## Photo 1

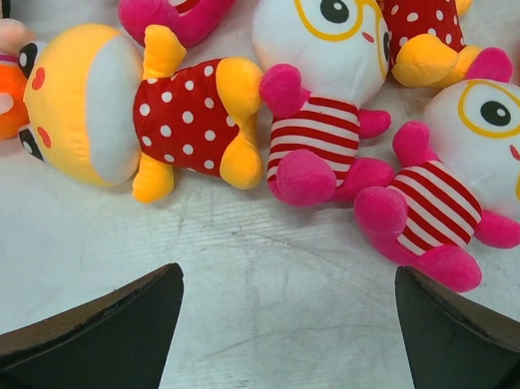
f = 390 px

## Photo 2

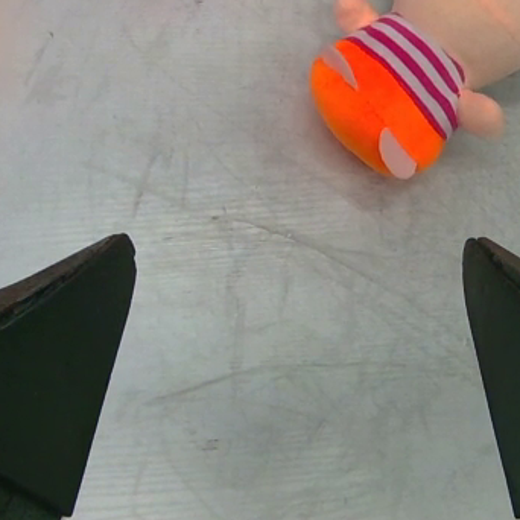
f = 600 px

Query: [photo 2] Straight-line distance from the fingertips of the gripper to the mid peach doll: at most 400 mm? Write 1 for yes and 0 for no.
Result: 1
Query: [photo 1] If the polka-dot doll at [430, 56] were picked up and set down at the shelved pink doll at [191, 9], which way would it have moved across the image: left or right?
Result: left
